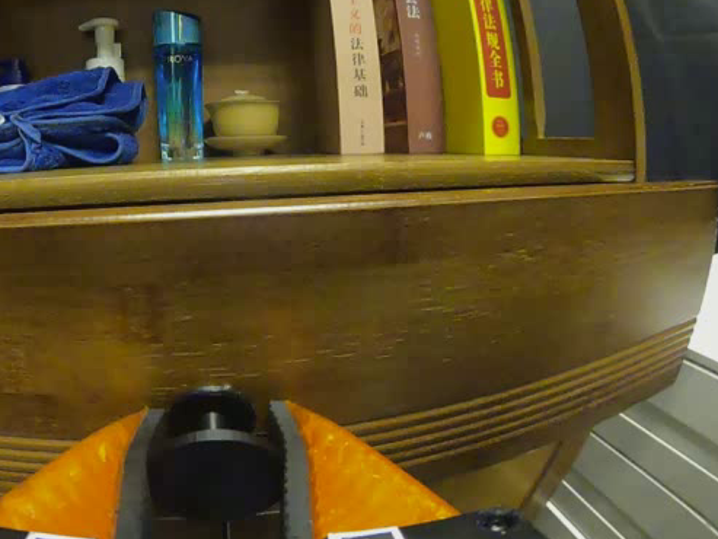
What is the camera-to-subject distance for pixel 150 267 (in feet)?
0.500

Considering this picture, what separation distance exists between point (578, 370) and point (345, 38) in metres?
0.354

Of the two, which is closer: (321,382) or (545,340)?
(321,382)

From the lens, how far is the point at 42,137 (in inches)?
9.91

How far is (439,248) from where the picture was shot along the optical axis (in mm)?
187

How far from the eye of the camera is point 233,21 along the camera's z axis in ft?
1.637

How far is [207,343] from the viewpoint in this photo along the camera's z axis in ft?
0.543

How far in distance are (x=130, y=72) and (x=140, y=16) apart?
8.6cm

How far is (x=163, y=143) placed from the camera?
0.469 m

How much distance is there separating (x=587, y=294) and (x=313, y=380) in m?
0.147

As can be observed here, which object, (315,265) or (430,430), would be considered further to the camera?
(430,430)

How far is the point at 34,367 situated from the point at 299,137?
0.487 m

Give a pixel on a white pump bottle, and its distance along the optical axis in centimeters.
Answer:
[105, 45], 42.4 centimeters

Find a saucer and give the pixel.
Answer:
(248, 146)

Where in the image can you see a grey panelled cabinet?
[707, 453]

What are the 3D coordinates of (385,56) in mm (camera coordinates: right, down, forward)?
(39, -237, 431)

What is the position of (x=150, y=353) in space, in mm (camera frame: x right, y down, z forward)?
(-74, 37, 160)

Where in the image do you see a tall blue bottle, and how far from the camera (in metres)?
(178, 86), 0.448 metres

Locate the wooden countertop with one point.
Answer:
[402,175]

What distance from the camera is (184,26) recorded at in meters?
0.423

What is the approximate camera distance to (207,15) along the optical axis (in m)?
0.485

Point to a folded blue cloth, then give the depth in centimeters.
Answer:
(25,127), 23.8 centimeters

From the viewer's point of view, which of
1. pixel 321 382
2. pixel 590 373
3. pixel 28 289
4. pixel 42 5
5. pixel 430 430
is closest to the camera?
pixel 28 289
